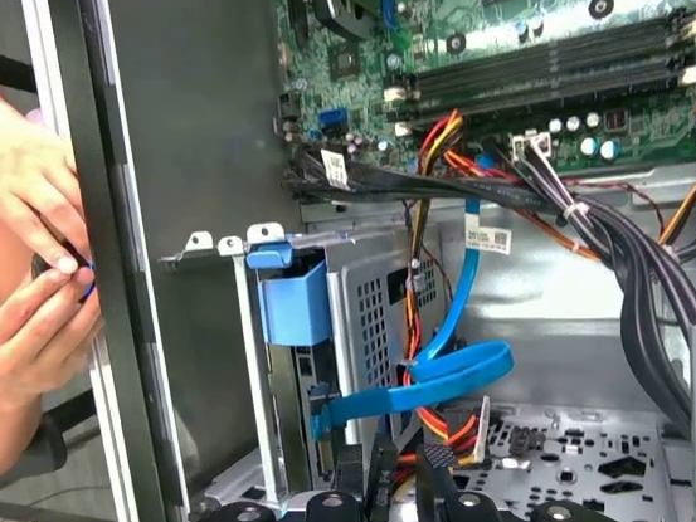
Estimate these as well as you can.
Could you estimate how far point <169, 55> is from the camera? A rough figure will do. 242 mm
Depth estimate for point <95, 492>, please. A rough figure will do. 1666 mm
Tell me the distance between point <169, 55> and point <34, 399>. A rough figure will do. 443 mm
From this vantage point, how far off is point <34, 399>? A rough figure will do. 522 mm
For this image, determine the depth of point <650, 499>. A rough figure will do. 215 mm
